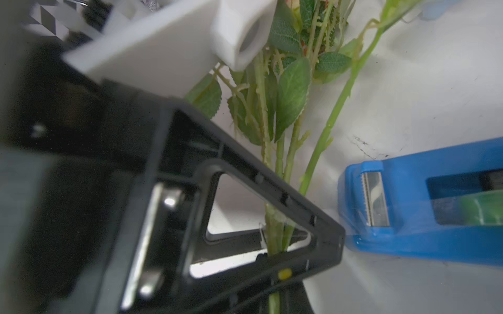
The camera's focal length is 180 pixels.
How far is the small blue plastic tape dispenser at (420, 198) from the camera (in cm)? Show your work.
Physical size ≈ 5.2 cm
Edges: (420, 152), (420, 258)
Size in pixels = 258 - 152 = 106 px
Depth = focal length * physical size / size in pixels = 180 * 5.2 / 106 = 8.8 cm
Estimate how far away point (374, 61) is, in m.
0.156
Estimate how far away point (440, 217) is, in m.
0.085
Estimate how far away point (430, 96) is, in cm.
13.4
